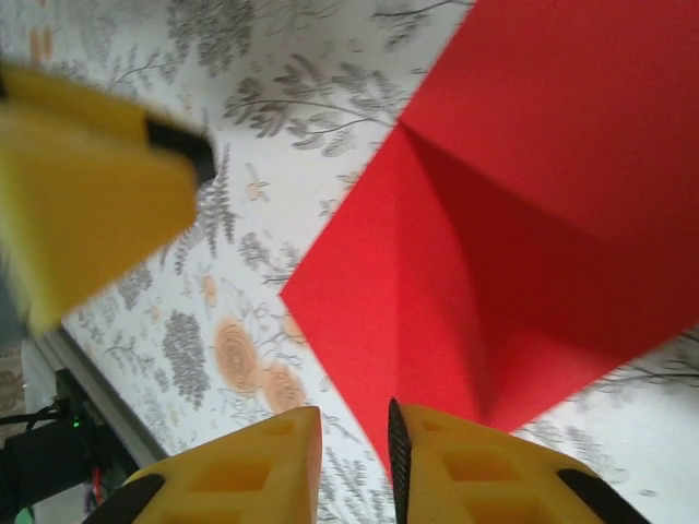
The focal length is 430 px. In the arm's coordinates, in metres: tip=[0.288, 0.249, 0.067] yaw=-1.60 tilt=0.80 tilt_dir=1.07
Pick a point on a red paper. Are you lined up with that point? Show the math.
Red paper: at (510, 251)
Going straight down, the gripper lands at: (473, 360)
Error right in the image ~ 0.012 m
Error up in the image ~ 0.034 m
Image right, in the arm's axes = (cos(yaw), sin(yaw)) = (cos(-1.60), sin(-1.60)) = (-0.029, -1.000)
Image up, in the arm's axes = (-sin(yaw), cos(yaw)) = (1.000, -0.029)
Move = error right * image right + error up * image up = 0.012 * (-0.029, -1.000) + 0.034 * (1.000, -0.029) = (0.034, -0.013) m
Goal = tip + move = (0.288, 0.249) + (0.034, -0.013) = (0.322, 0.236) m
Length of the move = sqrt(0.034**2 + (-0.013)**2) = 0.036 m
Lined up (within 0.02 m)? 0.036 >= 0.02, so no
